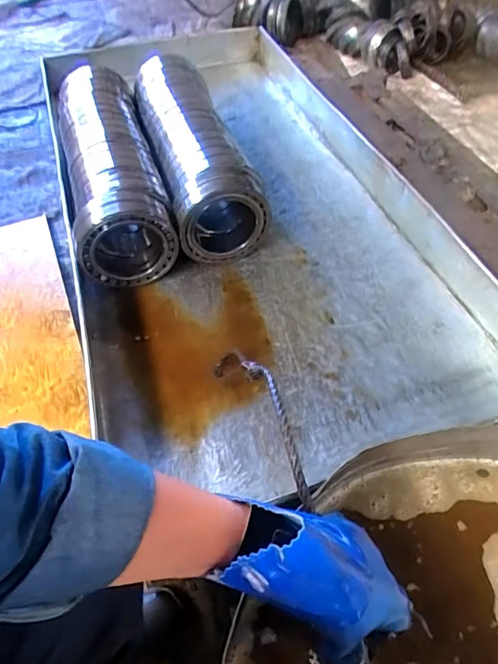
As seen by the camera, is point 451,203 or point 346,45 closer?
point 451,203

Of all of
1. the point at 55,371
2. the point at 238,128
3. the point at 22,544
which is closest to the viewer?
the point at 22,544

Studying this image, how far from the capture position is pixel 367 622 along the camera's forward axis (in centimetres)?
34.6

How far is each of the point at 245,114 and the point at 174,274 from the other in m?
0.56

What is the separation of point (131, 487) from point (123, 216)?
0.61 m

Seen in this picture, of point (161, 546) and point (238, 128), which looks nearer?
point (161, 546)

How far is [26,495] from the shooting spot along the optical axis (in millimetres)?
268

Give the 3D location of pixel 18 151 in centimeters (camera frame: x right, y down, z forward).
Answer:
(-81.5, -63.9, 162.8)

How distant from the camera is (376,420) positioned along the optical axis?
73.8 cm

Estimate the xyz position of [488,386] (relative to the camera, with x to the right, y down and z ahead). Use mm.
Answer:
(390, 89, 750)

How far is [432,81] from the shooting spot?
1422 millimetres

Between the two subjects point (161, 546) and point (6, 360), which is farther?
point (6, 360)

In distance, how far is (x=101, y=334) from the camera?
870 millimetres

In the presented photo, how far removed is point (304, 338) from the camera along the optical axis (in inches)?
33.36

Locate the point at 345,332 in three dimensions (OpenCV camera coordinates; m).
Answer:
(0.177, 0.002, 0.841)

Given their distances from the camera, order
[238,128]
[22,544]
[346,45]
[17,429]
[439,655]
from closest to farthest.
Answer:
[22,544], [17,429], [439,655], [238,128], [346,45]

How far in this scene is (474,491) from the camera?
528 millimetres

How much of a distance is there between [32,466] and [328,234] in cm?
82.7

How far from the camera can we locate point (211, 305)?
35.13 inches

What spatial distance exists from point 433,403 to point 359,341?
16.3 centimetres

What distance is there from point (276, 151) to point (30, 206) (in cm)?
75.8

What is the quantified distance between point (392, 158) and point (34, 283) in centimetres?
90.5

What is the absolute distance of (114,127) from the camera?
1.10m
